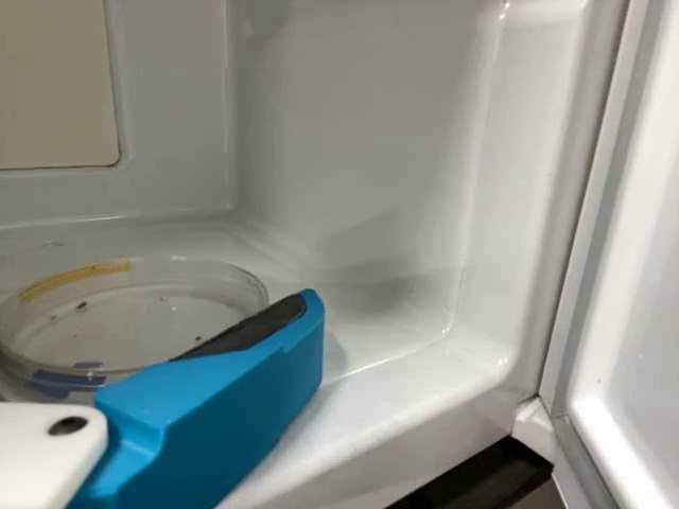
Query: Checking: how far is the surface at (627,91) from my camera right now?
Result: 0.12 m, roughly.
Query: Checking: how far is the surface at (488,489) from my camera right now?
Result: 0.17 m, roughly.
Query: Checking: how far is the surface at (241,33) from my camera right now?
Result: 0.27 m, roughly.
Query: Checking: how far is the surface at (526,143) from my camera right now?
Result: 0.14 m, roughly.
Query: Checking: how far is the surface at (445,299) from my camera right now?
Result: 0.18 m, roughly.
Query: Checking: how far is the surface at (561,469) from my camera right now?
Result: 0.16 m, roughly.
